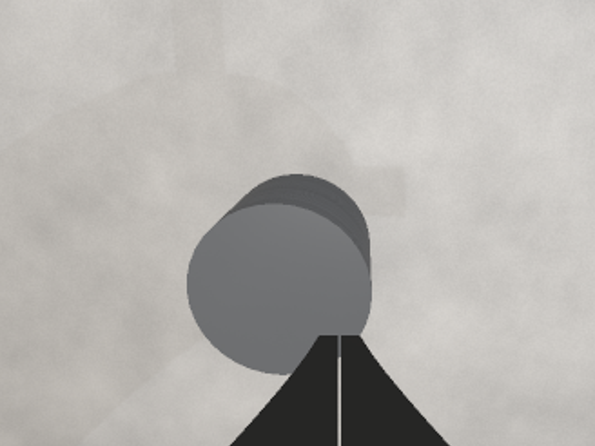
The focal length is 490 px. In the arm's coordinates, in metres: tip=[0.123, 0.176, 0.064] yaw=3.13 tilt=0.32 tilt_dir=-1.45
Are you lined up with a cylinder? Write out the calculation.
Cylinder: at (282, 272)
Going straight down, the gripper lands at: (344, 293)
Gap right in the image: about -0.018 m
Gap up in the image: about 0.006 m
Image right, in the arm's axes = (cos(yaw), sin(yaw)) = (cos(3.13), sin(3.13)) = (-1.000, 0.012)
Image up, in the arm's axes = (-sin(yaw), cos(yaw)) = (-0.012, -1.000)
Move = gap right * image right + gap up * image up = -0.018 * (-1.000, 0.012) + 0.006 * (-0.012, -1.000) = (0.018, -0.006) m
Target = tip + move = (0.123, 0.176) + (0.018, -0.006) = (0.141, 0.170) m
Length of the move = sqrt(0.018^2 + (-0.006)^2) = 0.019 m
Lined up (within 0.02 m)? 0.019 < 0.02, so yes
